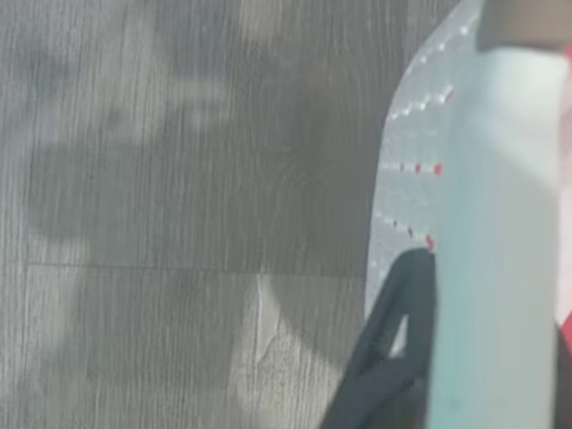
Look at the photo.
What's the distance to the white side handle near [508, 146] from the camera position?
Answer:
0.071 m
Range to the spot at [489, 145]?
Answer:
0.071 m
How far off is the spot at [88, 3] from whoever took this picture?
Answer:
0.378 m
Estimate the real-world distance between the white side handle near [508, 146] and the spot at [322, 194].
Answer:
0.318 m
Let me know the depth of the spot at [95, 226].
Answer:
0.385 m
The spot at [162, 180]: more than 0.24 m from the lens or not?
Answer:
yes
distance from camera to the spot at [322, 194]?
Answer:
0.388 m
